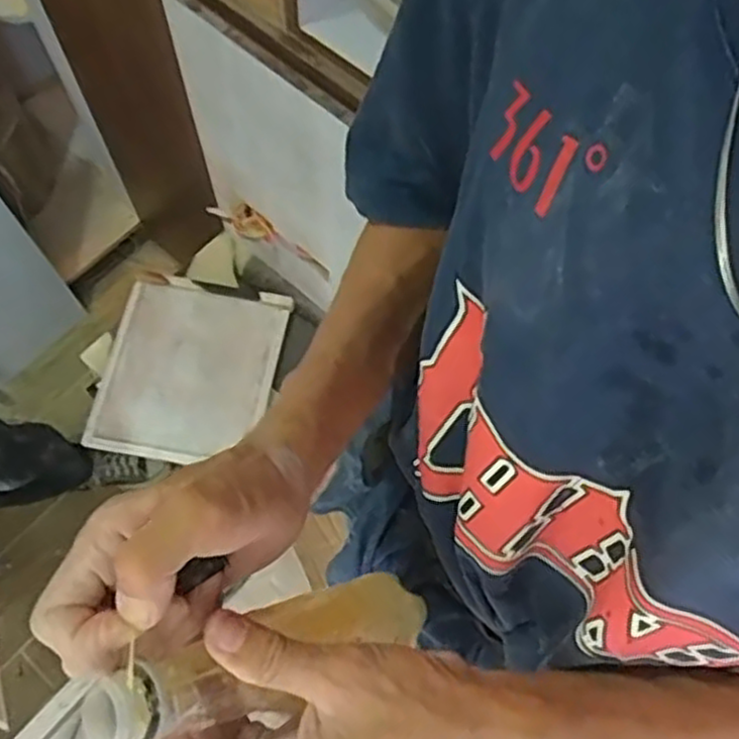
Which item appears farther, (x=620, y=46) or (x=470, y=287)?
(x=470, y=287)

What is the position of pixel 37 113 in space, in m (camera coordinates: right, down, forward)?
(-0.794, -0.613, 1.768)

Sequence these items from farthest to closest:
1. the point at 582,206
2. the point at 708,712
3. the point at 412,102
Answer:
the point at 412,102 → the point at 708,712 → the point at 582,206

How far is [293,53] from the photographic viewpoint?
0.867m

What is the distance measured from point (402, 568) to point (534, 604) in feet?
0.355

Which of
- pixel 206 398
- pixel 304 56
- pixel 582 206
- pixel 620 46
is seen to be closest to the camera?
pixel 620 46

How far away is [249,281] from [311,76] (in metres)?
0.543

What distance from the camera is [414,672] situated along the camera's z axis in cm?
30.1

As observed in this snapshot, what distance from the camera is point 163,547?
0.275 meters

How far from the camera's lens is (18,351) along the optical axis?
69.83 inches

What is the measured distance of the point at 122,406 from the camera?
1250 millimetres

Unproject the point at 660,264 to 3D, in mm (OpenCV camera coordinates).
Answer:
(84, -30, 213)

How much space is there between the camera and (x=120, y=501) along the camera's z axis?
0.994 ft

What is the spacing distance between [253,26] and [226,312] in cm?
55.8

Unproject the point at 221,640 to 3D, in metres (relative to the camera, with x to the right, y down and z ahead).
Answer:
(-0.060, 0.110, 0.300)

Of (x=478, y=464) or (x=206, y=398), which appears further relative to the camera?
(x=206, y=398)

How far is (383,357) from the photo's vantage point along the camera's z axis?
0.400 metres

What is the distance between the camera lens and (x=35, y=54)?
1657 mm

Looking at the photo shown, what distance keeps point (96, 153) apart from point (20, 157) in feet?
0.860

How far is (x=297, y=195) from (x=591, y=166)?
94.1 centimetres

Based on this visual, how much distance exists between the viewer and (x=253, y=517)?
0.299m

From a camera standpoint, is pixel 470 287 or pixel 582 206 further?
pixel 470 287

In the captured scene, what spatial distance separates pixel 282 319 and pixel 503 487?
3.411 feet
